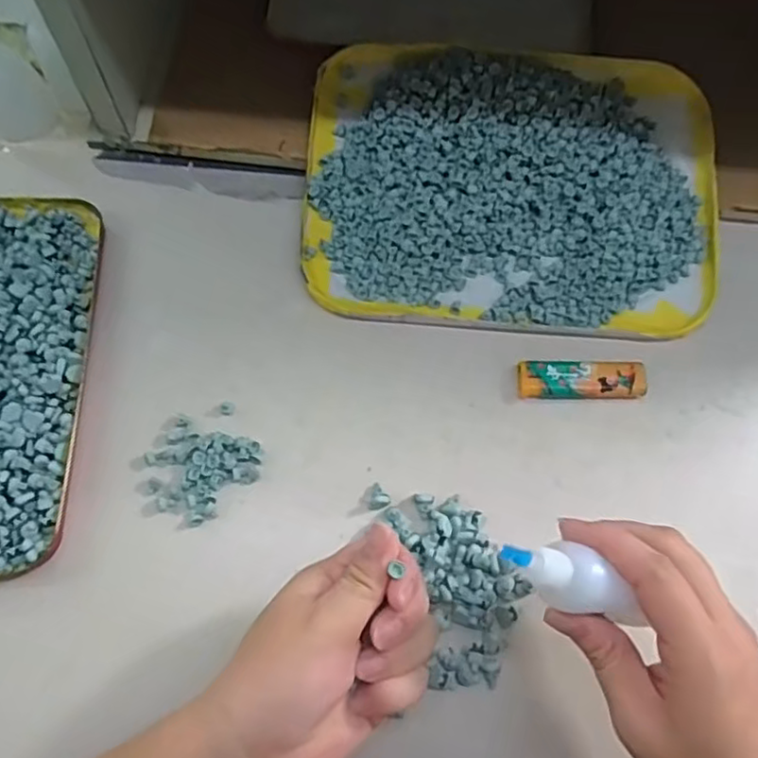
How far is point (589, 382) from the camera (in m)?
0.40
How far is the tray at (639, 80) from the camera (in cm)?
43.5
